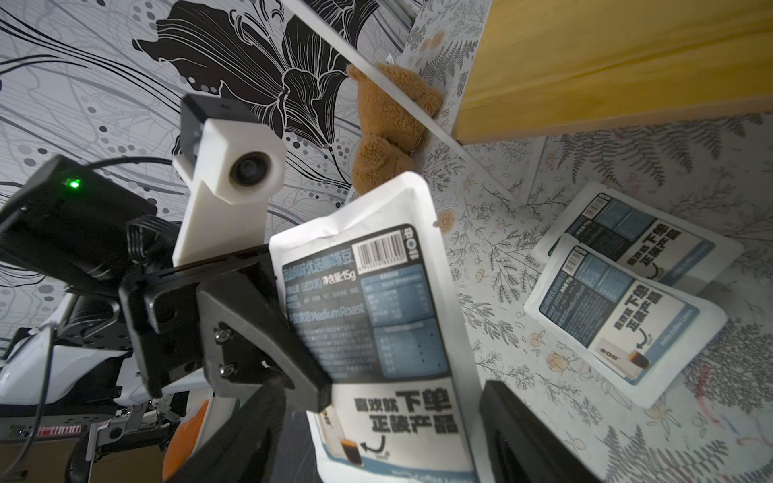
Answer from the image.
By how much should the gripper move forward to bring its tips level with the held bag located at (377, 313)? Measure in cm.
1.4 cm

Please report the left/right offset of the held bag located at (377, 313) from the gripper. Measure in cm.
left by 0.3 cm

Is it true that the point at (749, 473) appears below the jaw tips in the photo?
yes

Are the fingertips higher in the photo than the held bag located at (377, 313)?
no

